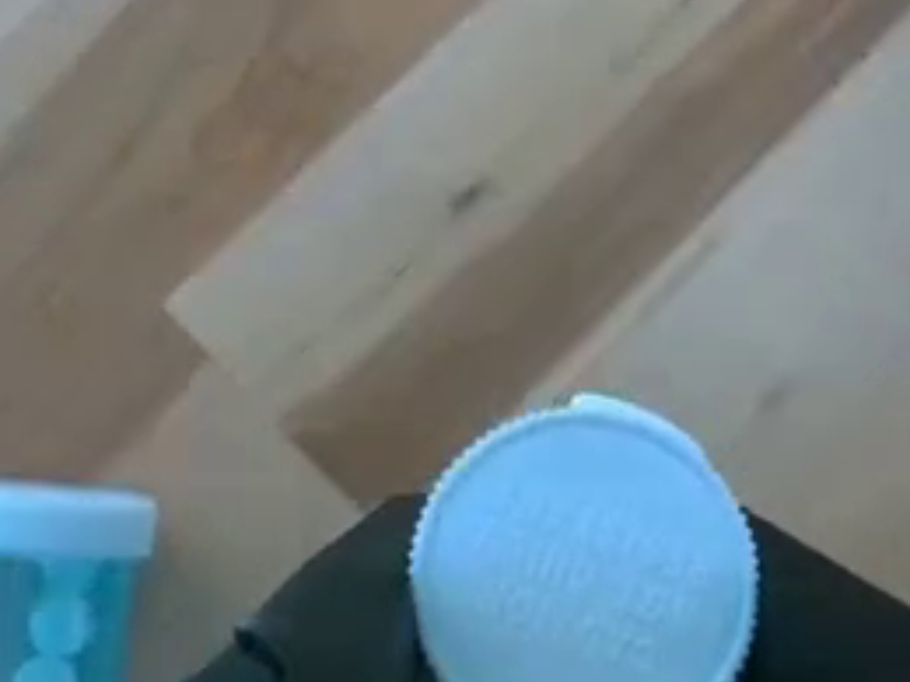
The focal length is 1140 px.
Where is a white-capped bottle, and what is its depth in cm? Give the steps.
Position in the image: (582, 585)
Edge pixels: (434, 673), (728, 497)
Apparent size = √((728 − 434)² + (673 − 497)²) = 343 px
Physical size ≈ 2.5 cm
Distance = focal length × physical size / apparent size = 1140 × 2.5 / 343 = 8.3 cm
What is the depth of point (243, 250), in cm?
15.3
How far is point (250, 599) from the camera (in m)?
0.145
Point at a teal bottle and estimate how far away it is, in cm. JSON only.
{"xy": [26, 634], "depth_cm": 13.5}
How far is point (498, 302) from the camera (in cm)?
15.3
